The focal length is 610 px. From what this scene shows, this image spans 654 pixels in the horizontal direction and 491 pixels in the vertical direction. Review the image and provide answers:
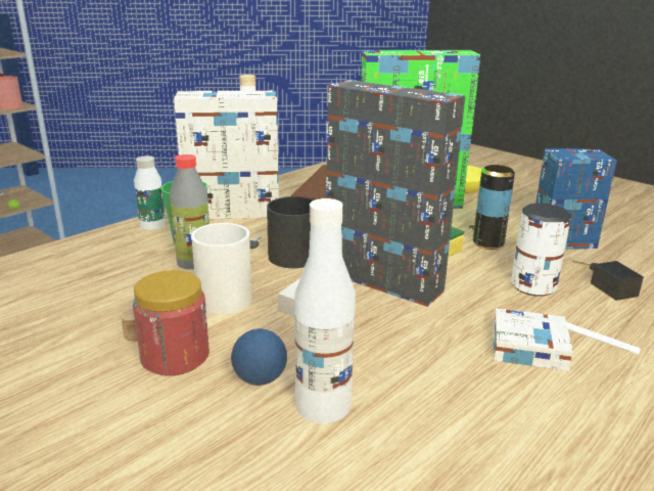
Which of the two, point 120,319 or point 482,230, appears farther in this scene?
point 482,230

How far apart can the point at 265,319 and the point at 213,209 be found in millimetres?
368

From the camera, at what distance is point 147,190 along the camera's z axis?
1056mm

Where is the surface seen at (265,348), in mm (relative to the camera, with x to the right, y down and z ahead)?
(-67, 111, 663)

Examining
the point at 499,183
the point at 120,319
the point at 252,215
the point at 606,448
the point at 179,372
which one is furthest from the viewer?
the point at 252,215

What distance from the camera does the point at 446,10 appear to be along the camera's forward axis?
1564mm

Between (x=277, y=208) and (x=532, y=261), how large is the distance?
1.307 ft

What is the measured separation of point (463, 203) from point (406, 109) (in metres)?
0.462

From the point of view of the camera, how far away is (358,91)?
80.2 centimetres

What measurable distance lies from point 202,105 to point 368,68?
293 millimetres

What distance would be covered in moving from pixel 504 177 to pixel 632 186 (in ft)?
1.723

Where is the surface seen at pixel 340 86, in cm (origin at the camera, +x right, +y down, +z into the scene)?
(1.8, -21.1, 81.8)

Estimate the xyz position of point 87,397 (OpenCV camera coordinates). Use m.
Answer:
(-0.261, 0.166, 0.671)

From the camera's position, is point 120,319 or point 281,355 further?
point 120,319

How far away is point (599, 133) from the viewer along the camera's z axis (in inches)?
54.67

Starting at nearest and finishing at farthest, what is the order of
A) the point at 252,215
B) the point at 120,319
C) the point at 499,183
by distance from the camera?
the point at 120,319 < the point at 499,183 < the point at 252,215

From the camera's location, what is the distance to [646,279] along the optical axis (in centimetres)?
94.0

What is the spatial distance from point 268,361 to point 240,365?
3.1 cm

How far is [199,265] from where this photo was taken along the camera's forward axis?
2.659ft

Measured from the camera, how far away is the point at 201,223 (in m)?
0.926

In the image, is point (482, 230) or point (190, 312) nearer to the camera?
point (190, 312)

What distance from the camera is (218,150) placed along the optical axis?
1.080 metres

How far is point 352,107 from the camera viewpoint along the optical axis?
2.676 feet
